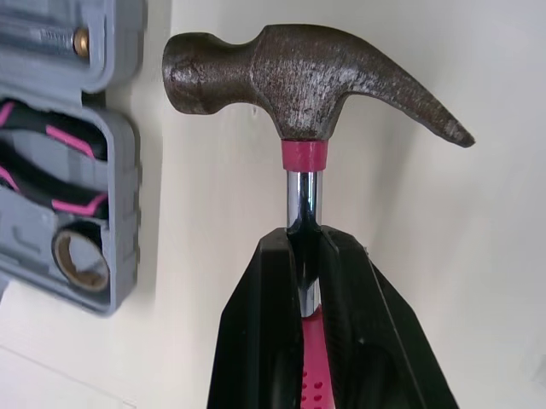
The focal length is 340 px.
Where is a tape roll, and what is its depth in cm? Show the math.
Pixel: (91, 279)
Edges: (72, 223), (87, 291)
Apparent span = √((87 − 72)² + (291 − 223)²) = 70 px
Real span ≈ 4.0 cm
Distance = focal length × real span ÷ apparent span = 340 × 4.0 ÷ 70 = 19.4 cm
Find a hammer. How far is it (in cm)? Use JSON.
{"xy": [299, 72], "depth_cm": 8.4}
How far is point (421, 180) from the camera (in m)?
0.128
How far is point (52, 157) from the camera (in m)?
0.172
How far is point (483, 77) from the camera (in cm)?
11.1
